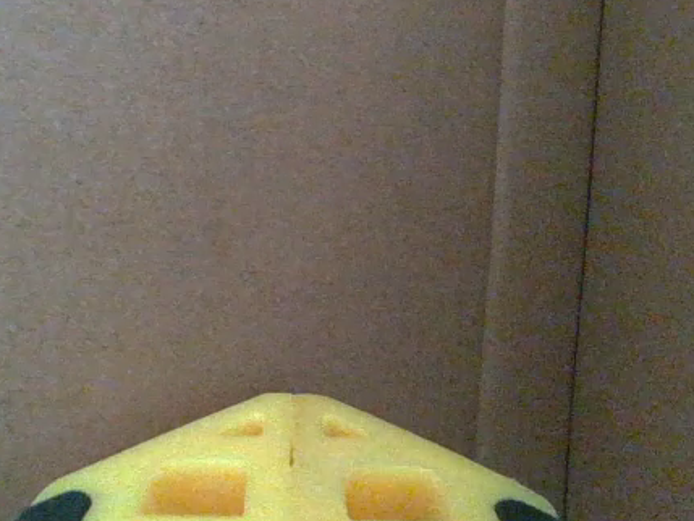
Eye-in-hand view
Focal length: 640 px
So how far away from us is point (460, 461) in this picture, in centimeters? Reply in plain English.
Point (460, 461) has a depth from the camera of 7.4 centimeters.

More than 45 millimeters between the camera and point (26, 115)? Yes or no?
yes

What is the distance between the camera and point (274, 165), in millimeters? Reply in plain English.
Measured from the camera, point (274, 165) is 94 millimeters away.

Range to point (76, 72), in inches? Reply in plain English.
From where the picture was taken, point (76, 72) is about 2.9 inches away.

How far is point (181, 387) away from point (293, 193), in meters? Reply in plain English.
The distance separating point (181, 387) and point (293, 193) is roughly 0.033 meters.

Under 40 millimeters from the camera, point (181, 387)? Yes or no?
no

